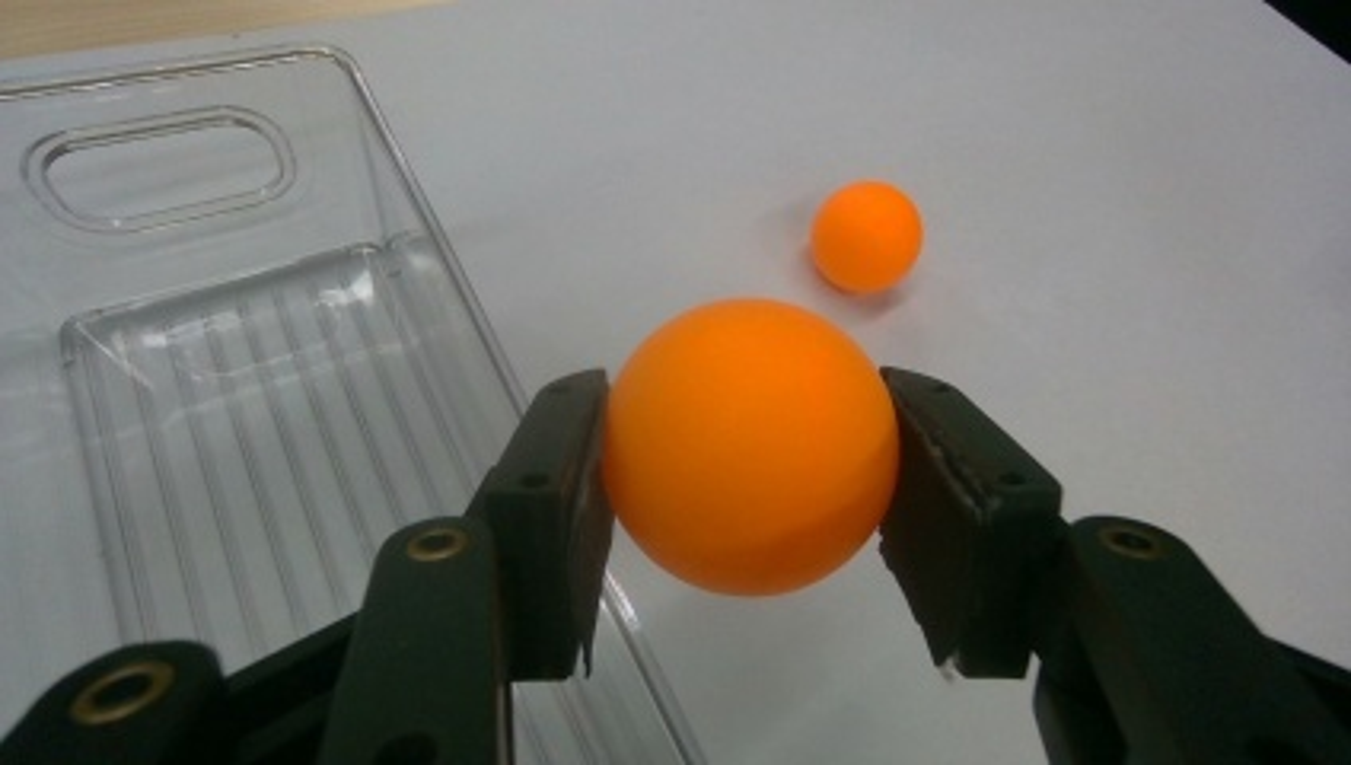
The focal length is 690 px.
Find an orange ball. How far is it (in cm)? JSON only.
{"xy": [871, 227], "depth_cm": 23.9}
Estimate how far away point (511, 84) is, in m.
0.28
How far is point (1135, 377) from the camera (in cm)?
27.3
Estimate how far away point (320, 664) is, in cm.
6.4
